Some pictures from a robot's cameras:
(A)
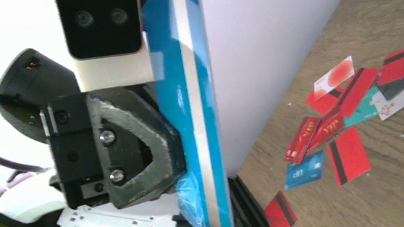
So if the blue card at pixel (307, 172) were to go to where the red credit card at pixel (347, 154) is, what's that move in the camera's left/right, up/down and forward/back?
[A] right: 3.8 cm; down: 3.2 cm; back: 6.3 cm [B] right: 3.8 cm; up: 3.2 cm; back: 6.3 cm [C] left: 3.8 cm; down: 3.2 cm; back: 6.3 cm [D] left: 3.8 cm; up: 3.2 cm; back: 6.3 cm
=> [B] right: 3.8 cm; up: 3.2 cm; back: 6.3 cm
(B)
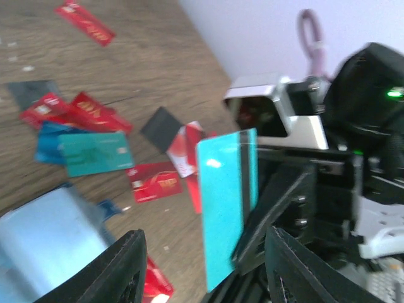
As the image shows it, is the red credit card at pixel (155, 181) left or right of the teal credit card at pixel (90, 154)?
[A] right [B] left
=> [A] right
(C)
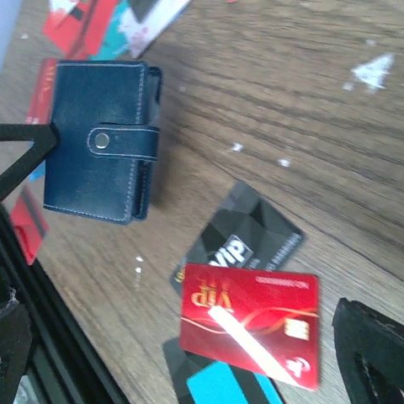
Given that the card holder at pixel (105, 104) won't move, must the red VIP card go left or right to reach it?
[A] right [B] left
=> [B] left
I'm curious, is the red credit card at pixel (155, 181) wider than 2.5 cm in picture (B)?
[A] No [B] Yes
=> [B] Yes
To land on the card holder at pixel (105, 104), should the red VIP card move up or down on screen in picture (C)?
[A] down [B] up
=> [B] up
